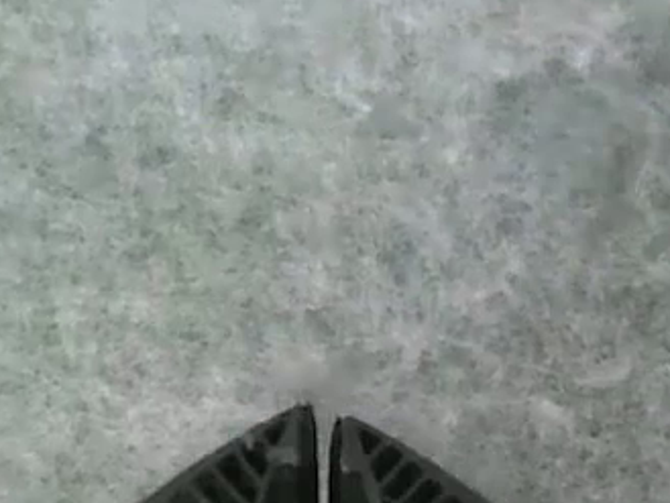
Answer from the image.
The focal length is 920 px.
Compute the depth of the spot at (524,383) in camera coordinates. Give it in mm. 141
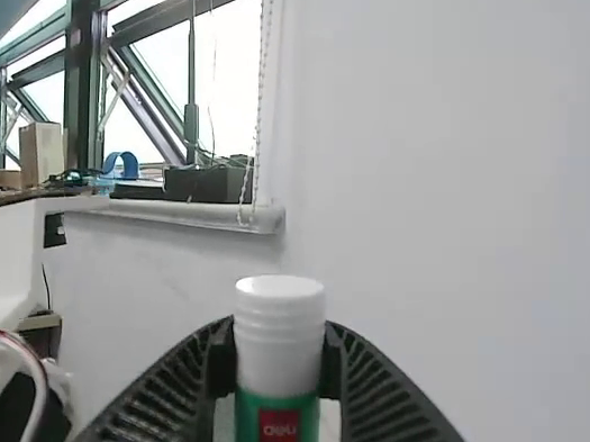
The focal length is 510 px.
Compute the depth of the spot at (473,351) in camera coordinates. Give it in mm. 443
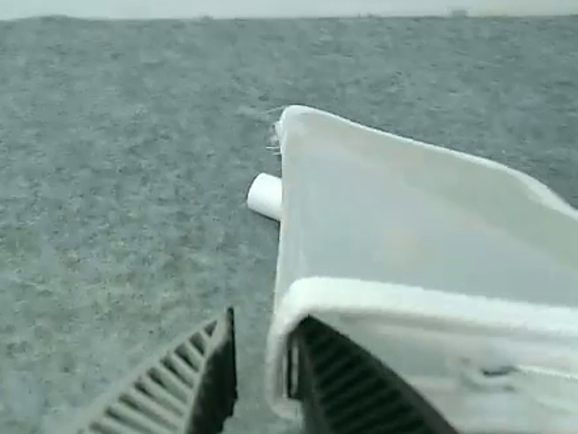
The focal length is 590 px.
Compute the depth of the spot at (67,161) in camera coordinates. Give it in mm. 291
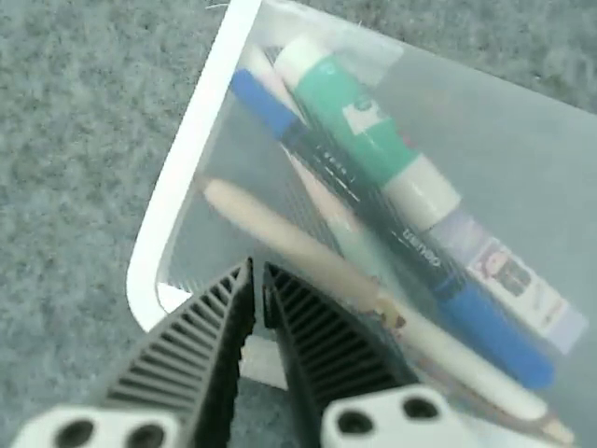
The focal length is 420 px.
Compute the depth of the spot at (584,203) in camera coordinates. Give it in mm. 154
